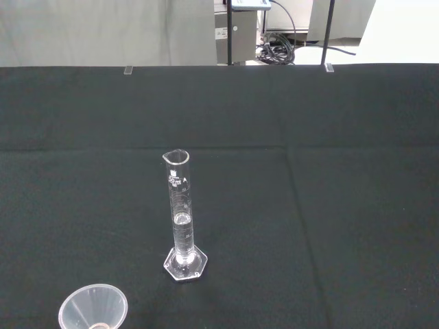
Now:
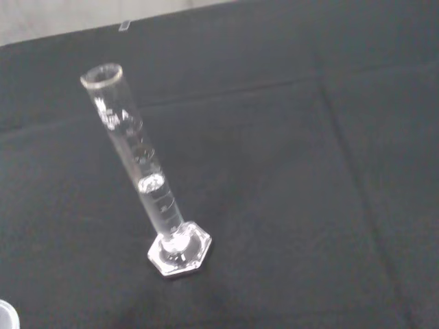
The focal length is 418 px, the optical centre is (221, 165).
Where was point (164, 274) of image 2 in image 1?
[176, 279]
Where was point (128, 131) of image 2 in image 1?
[183, 189]
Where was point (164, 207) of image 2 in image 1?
[188, 235]
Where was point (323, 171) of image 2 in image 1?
[282, 218]
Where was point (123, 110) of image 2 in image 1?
[184, 178]
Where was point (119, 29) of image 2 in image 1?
[124, 73]
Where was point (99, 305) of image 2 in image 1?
[130, 296]
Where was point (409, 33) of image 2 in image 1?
[346, 122]
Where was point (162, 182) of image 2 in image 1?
[190, 219]
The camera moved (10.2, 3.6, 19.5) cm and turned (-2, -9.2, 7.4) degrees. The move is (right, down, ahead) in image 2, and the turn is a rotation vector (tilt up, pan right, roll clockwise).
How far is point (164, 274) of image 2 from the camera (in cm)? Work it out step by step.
Same point in image 1: (176, 279)
Lens distortion: small
With the camera's turn undone = (176, 279) rotated by (2, 9.2, -7.4) degrees = (257, 264)
Parallax in x = 257 − 164 = 93 px
Pixels from centre = 257 − 221 = 36 px
Depth = (focal length × move right − pixels from centre × move ahead) ÷ parallax = (418 × 10.2 − 36 × 19.5) ÷ 93 = (4263.6 − 702) ÷ 93 = 3561.6 ÷ 93 = 38.3 cm
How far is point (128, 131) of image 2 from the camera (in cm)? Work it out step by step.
Same point in image 1: (183, 189)
Lens distortion: small
With the camera's turn undone = (183, 189) rotated by (2, 9.2, -7.4) degrees = (253, 175)
Parallax in x = 253 − 128 = 125 px
Pixels from centre = 253 − 221 = 32 px
Depth = (focal length × move right − pixels from centre × move ahead) ÷ parallax = (418 × 10.2 − 32 × 19.5) ÷ 125 = (4263.6 − 624) ÷ 125 = 3639.6 ÷ 125 = 29.1 cm
